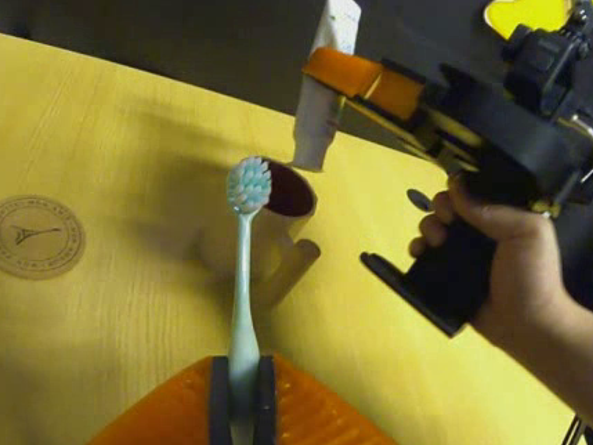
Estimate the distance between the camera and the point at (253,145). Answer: I'd estimate 58.7 cm.
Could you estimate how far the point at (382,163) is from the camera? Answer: The point at (382,163) sits about 72.7 cm away.
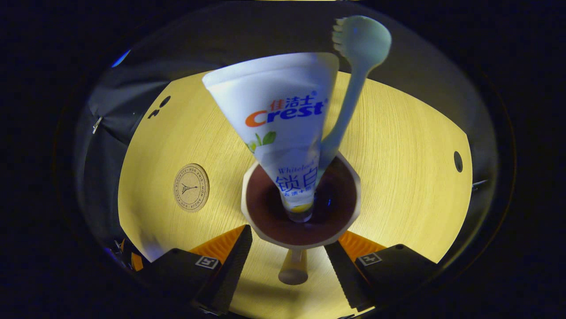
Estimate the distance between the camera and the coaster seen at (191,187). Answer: I'd estimate 20.3 cm.
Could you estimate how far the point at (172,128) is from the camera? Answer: The point at (172,128) sits about 25.5 cm away.
